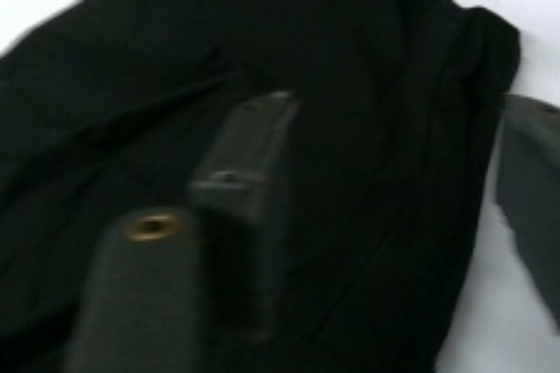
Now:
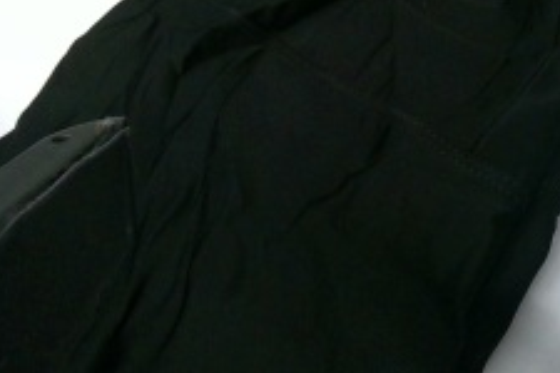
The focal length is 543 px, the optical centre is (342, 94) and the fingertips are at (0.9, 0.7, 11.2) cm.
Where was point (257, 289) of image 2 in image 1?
out of view
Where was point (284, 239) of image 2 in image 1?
out of view
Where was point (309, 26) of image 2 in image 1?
[151, 143]
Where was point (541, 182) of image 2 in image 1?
[398, 366]
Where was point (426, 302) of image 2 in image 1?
out of view
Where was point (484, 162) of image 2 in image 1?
[325, 356]
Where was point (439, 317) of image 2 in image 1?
out of view
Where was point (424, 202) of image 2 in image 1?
out of view
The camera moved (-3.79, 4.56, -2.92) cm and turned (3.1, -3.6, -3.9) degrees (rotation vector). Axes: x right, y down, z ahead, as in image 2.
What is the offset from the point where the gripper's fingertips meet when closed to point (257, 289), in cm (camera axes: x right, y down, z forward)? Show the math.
In image 1: out of view, so can't triangulate
Estimated depth ≈ 15.3 cm
Right of the camera = (x - centre x) * depth / focal length = (257 - 342) * 15.3 / 543 = -2.4 cm
Down from the camera = (y - centre y) * depth / focal length = (289 - 94) * 15.3 / 543 = 5.5 cm
Offset = (right, down, depth) - fingertips = (-2.4, 5.5, 15.3) - (0.9, 0.7, 11.2) = (-3.3, 4.8, 4.1) cm
Is that point where the fingertips would close? no
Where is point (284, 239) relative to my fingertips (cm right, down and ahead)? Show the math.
In image 1: out of view, so can't triangulate
Estimated depth ≈ 15.8 cm
Right of the camera = (x - centre x) * depth / focal length = (284 - 342) * 15.8 / 543 = -1.7 cm
Down from the camera = (y - centre y) * depth / focal length = (239 - 94) * 15.8 / 543 = 4.2 cm
Offset = (right, down, depth) - fingertips = (-1.7, 4.2, 15.8) - (0.9, 0.7, 11.2) = (-2.6, 3.5, 4.6) cm
Is that point where the fingertips would close? no
